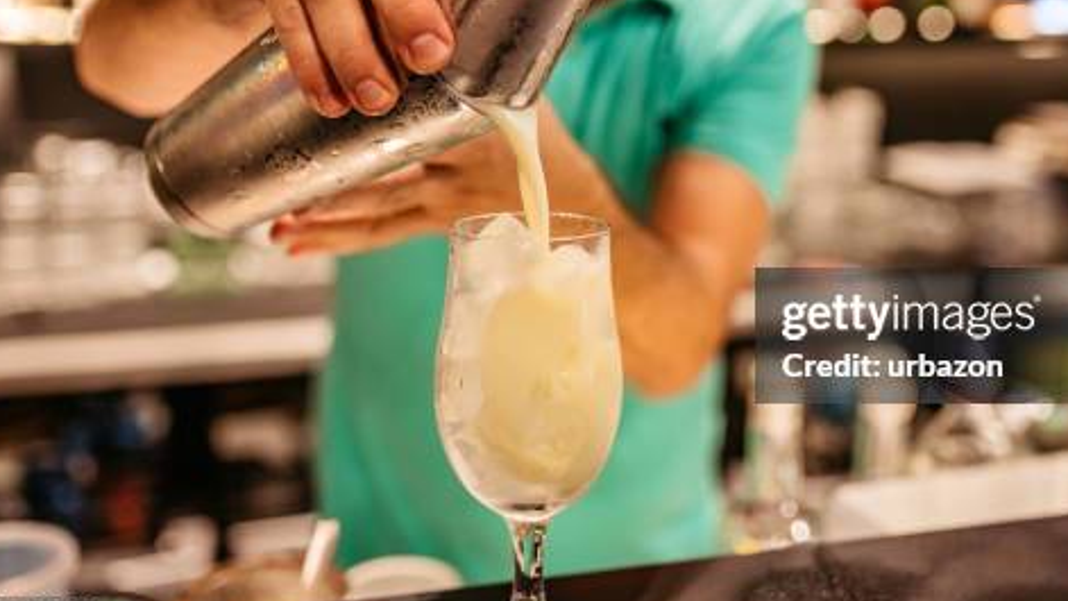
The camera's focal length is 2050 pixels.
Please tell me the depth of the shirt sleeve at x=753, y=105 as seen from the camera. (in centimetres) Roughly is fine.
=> The range from the camera to the shirt sleeve at x=753, y=105 is 191 centimetres.
